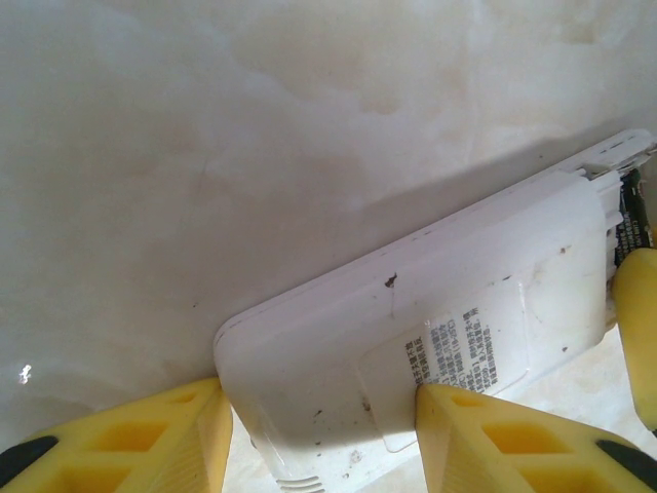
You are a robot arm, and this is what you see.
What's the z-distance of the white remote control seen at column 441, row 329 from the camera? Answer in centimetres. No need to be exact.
Approx. 9 cm
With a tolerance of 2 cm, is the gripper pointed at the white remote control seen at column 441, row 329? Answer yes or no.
No
